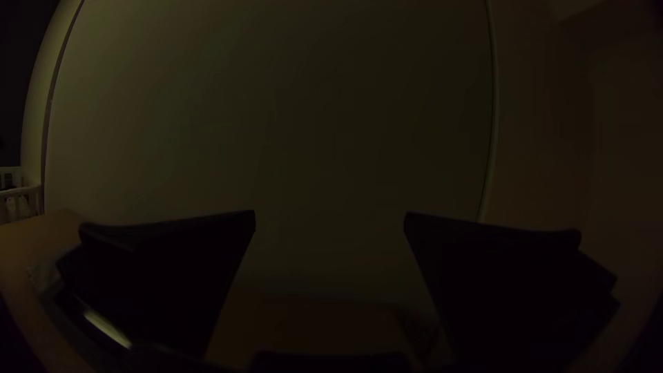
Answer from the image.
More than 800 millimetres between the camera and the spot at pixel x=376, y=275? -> no
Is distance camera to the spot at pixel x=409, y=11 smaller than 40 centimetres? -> no
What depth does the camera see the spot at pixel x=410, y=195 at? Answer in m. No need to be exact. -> Looks like 0.60 metres.
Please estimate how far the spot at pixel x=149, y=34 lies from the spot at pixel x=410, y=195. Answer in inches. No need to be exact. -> Around 37 inches.
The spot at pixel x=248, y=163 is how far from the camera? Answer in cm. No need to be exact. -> It's roughly 56 centimetres from the lens.
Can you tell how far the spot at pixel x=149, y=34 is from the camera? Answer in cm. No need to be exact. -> The spot at pixel x=149, y=34 sits about 51 centimetres away.
